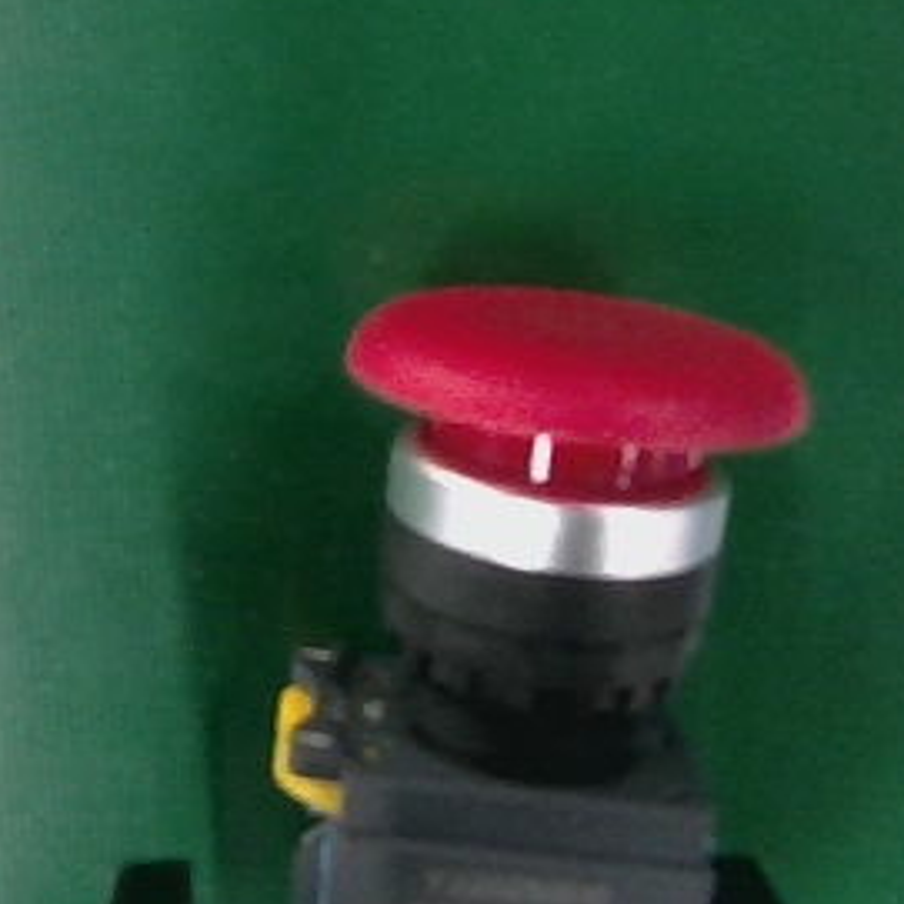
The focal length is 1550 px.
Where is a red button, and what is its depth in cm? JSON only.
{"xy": [582, 388], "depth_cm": 12.8}
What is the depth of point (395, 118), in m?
0.15
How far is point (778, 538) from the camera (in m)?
0.16
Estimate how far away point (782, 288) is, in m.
0.15
